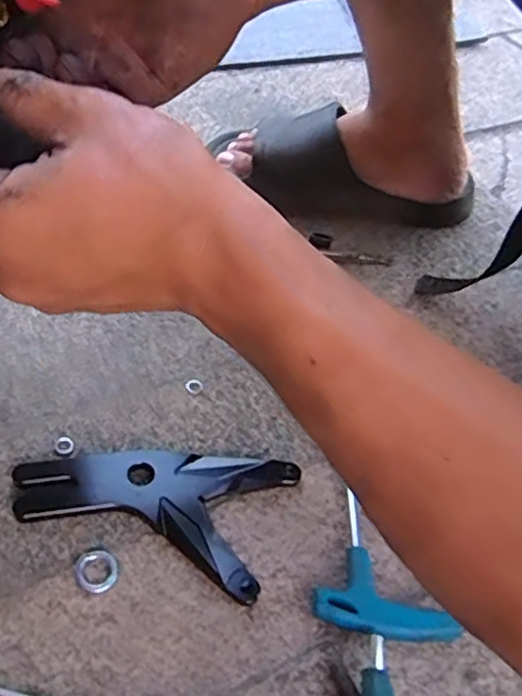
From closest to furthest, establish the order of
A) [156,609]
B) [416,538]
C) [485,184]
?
[416,538] < [156,609] < [485,184]

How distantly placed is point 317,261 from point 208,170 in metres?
0.046

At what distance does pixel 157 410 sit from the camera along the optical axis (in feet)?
1.506

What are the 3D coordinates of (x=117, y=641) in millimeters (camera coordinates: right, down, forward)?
(-78, 158, 353)

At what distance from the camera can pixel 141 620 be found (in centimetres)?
36.3

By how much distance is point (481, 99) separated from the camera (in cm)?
82.5

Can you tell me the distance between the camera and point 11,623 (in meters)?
0.350

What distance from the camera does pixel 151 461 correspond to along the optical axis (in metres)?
0.426

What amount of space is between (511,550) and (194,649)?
227 millimetres

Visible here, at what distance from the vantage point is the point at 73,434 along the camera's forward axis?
0.435 meters

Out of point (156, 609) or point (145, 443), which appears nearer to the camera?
point (156, 609)

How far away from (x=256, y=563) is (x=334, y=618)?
0.174 feet

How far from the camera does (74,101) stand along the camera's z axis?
8.55 inches

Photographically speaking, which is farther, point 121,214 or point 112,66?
point 112,66

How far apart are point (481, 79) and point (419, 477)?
0.803 metres

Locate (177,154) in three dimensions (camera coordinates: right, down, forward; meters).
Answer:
(-0.027, -0.062, 0.215)

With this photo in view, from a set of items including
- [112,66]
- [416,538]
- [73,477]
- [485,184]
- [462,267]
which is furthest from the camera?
[485,184]

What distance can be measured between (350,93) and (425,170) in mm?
255

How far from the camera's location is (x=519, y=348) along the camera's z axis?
551 mm

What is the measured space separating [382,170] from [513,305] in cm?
15.9

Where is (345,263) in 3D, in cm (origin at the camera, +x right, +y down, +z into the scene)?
(7.1, -7.3, 58.8)

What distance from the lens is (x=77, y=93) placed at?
0.218 m

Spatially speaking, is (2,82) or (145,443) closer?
(2,82)
